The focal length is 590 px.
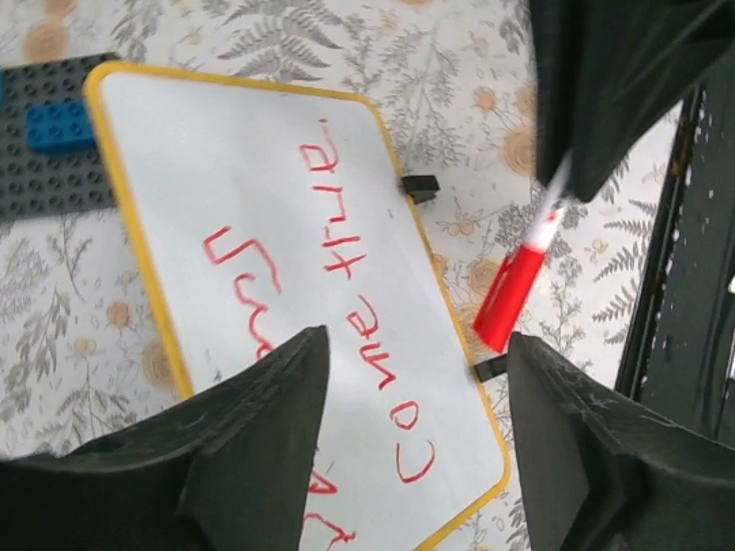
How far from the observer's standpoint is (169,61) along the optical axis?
498mm

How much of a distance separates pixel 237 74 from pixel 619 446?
1.564ft

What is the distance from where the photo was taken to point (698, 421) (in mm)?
410

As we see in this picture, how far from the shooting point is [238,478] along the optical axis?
91 mm

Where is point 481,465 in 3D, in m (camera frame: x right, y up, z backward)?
(0.076, -0.127, -0.383)

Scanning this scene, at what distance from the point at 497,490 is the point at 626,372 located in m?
0.14

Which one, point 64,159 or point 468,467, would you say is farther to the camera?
point 64,159

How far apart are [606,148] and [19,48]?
0.52m

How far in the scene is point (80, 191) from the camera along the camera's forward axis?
0.48 meters

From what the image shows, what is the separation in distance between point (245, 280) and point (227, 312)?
0.02 meters

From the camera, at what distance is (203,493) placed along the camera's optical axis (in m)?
0.08

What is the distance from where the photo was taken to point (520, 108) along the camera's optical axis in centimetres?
45.7

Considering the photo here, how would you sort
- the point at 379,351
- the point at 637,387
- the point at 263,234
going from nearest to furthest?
1. the point at 263,234
2. the point at 379,351
3. the point at 637,387

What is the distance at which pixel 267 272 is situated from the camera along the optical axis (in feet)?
1.07

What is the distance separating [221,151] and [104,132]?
61 mm

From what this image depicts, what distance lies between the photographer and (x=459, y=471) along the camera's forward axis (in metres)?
0.37

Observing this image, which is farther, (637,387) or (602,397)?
(637,387)

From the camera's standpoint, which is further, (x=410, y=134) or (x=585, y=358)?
(x=410, y=134)

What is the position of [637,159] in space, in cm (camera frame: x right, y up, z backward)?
(21.2, 9.1, -44.0)

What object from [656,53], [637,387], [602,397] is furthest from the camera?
[637,387]

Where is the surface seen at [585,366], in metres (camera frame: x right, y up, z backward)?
(0.165, -0.069, -0.428)

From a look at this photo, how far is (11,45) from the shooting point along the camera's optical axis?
20.40 inches

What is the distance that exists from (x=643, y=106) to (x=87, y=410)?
44.7cm
